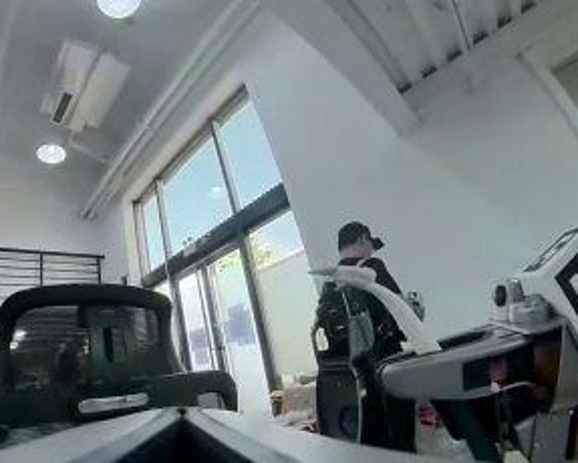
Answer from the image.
(1) Which is nearest the camera out of the spot at pixel 81,103 and the office chair at 81,341?
Solution: office chair at 81,341
(2) Which is nearest the camera out of the spot at pixel 202,182 and the spot at pixel 264,274?
Solution: spot at pixel 264,274
(3) Which is nearest the camera out of the spot at pixel 127,149 and the spot at pixel 113,79?
Solution: spot at pixel 113,79
(4) In this picture, how far from the camera is the spot at pixel 15,194? [meters]
Solution: 4.08
